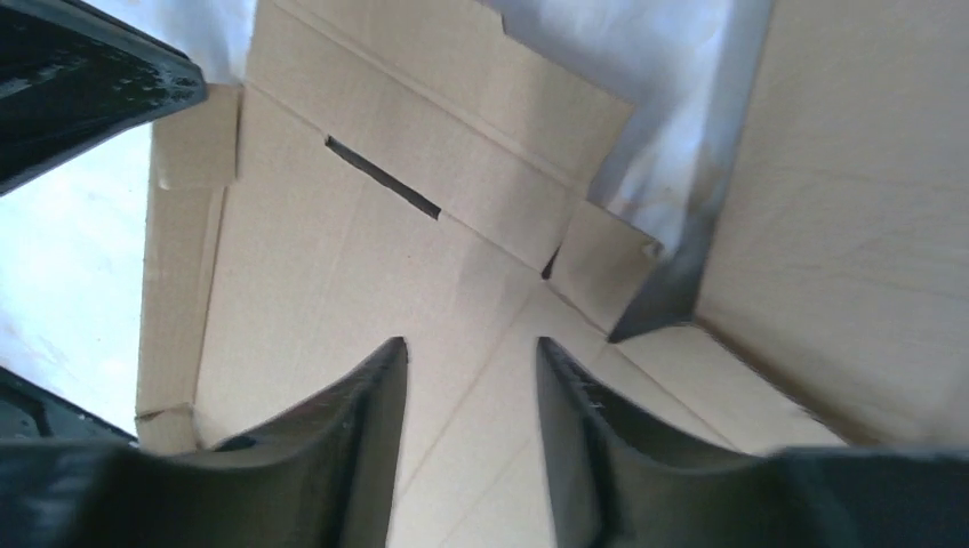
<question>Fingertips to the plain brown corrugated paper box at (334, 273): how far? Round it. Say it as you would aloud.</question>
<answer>Nine centimetres</answer>
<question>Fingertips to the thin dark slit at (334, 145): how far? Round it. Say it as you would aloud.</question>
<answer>Nine centimetres</answer>
